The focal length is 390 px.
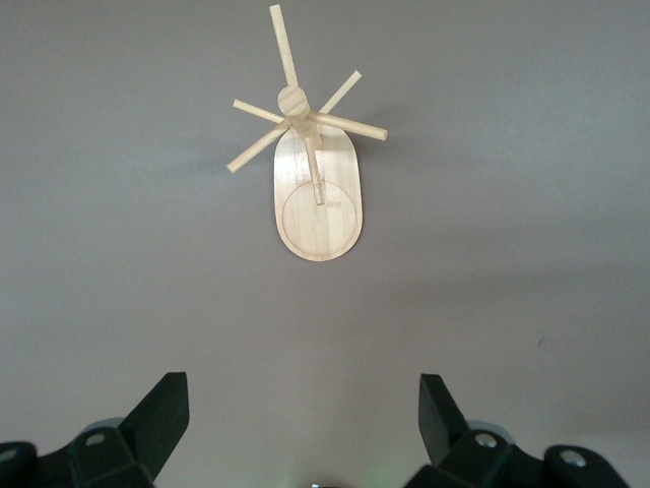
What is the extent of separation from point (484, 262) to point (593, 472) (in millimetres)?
579

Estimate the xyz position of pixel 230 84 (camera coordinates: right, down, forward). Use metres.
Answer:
(-0.153, -0.254, 0.610)

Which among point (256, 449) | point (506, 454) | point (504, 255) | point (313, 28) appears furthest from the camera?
point (256, 449)

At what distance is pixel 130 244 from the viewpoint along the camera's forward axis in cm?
64.9

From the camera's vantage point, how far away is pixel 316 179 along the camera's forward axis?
0.46 meters

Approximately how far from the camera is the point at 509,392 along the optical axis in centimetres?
66.7

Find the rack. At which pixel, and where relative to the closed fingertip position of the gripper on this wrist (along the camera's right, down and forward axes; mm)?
(316, 193), offset (-3, -125, 289)

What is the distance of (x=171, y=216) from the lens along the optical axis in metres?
0.64

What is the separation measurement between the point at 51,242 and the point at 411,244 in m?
0.60

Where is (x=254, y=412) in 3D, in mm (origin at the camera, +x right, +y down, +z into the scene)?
(-129, 286, 685)

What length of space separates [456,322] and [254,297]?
1.110 feet

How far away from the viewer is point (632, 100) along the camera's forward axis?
0.60 meters

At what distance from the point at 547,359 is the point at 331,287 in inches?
15.12

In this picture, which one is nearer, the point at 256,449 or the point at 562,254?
the point at 562,254

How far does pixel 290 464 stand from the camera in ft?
2.29

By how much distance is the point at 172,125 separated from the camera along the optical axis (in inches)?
24.42

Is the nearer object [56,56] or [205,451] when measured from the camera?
[56,56]

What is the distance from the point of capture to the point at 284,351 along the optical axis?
0.67 metres
